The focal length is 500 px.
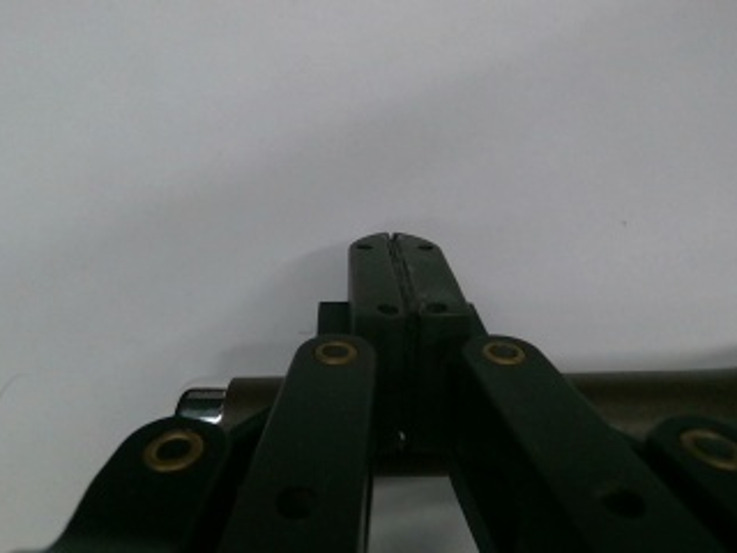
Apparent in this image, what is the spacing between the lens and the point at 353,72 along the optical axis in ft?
0.43

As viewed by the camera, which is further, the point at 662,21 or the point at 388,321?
the point at 662,21

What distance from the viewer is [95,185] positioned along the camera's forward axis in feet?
0.41

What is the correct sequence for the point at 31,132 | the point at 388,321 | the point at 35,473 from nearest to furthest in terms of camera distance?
the point at 388,321 < the point at 35,473 < the point at 31,132

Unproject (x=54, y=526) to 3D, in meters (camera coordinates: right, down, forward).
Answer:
(-0.067, 0.054, 0.105)

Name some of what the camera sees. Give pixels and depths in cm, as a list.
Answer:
- handle (675, 392): 8.9 cm

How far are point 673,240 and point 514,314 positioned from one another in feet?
0.14

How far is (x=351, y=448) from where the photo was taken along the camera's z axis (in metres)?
0.06

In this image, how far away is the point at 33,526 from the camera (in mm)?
105

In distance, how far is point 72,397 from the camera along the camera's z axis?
0.367ft

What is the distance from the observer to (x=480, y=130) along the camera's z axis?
0.13 metres

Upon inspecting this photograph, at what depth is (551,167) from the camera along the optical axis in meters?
0.12

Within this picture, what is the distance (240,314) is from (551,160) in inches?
3.29

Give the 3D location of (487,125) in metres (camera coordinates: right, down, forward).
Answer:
(0.030, -0.038, 0.127)

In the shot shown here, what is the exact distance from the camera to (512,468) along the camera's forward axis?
5.8 centimetres

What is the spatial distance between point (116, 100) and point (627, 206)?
13.4 cm

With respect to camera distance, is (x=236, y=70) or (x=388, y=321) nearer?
(x=388, y=321)

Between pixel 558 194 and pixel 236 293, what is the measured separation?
80mm
